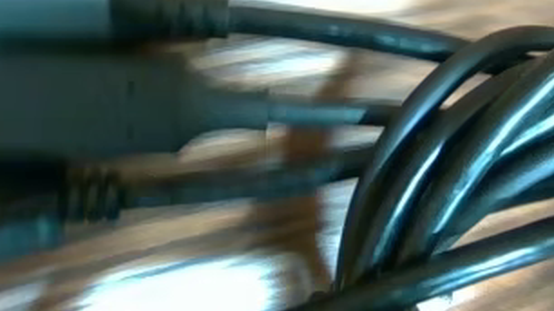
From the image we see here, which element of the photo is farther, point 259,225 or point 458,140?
point 259,225

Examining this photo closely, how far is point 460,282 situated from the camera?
0.083 meters

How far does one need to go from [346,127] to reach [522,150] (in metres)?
0.032

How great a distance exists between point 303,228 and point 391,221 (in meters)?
0.027

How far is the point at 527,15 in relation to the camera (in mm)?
106

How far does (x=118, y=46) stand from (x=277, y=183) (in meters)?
0.033

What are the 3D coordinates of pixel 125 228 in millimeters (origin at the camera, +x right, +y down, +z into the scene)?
(-24, 12, 103)

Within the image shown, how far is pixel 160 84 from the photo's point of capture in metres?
0.083

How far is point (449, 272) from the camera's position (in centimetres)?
8.2

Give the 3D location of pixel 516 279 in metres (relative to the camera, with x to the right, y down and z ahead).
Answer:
(0.054, 0.028, 0.127)

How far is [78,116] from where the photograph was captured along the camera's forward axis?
3.22 inches

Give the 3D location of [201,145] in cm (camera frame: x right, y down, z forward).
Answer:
(-1.2, -0.2, 9.9)

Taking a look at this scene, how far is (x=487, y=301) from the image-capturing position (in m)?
0.127

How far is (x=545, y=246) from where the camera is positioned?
0.085 m

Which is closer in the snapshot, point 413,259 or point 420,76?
point 413,259

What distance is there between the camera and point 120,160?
0.313 ft

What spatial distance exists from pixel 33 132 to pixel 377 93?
0.055 meters

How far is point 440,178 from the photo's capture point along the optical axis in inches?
3.32

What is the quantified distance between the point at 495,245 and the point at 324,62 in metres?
0.041

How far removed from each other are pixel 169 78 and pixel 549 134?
0.184ft
